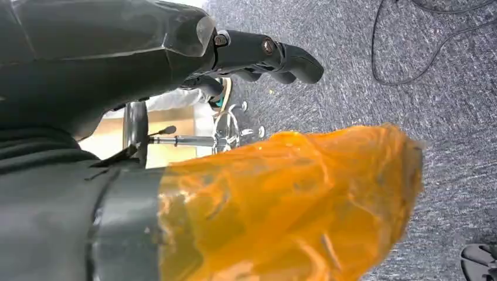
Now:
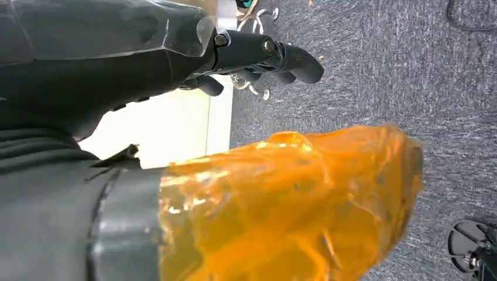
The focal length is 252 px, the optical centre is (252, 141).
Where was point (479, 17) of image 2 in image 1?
[397, 74]
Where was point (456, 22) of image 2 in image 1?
[384, 81]
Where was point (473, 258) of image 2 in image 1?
[490, 280]
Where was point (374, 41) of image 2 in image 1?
[330, 109]
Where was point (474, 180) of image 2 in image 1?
[456, 203]
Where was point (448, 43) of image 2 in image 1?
[384, 97]
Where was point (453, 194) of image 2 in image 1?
[446, 222]
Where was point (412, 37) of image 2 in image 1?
[357, 99]
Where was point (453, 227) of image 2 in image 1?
[461, 256]
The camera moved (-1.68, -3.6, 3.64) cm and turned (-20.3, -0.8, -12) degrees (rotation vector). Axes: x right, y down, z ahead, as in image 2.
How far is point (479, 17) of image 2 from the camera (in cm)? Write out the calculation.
Match in image 1: (397, 74)
Lens distortion: small
With the camera's turn undone = (397, 74) rotated by (20.3, 0.8, 12) degrees = (447, 4)
Parallax in x = 447 − 479 = -32 px
Pixels from centre = 447 − 252 = 195 px
Depth = (focal length × move right − pixels from centre × move ahead) / parallax = (252 × (-1.68) − 195 × 3.64) / (-32) = (-423.36 − 709.8) / (-32) = -1133.16 / (-32) = 35.4 cm
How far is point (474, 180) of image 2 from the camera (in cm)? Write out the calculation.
Match in image 1: (456, 203)
Lens distortion: small
With the camera's turn undone = (456, 203) rotated by (20.3, 0.8, 12) degrees = (444, 153)
Parallax in x = 444 − 474 = -30 px
Pixels from centre = 444 − 252 = 192 px
Depth = (focal length × move right − pixels from centre × move ahead) / parallax = (252 × (-1.68) − 192 × 3.64) / (-30) = (-423.36 − 698.88) / (-30) = -1122.24 / (-30) = 37.4 cm
